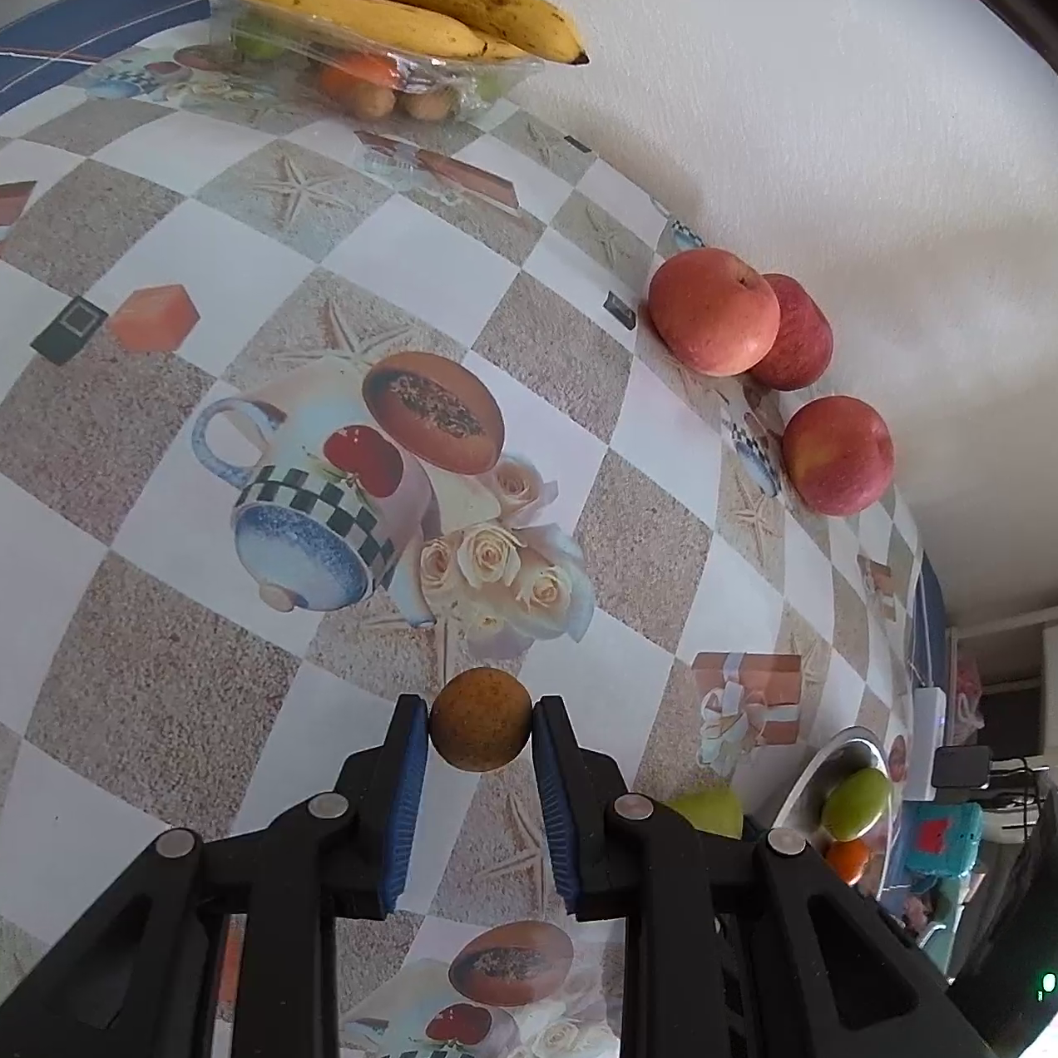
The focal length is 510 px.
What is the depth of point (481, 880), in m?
0.15
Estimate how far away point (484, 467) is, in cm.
17.3
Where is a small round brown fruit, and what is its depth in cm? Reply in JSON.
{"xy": [480, 719], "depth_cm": 11.5}
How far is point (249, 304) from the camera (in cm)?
14.4
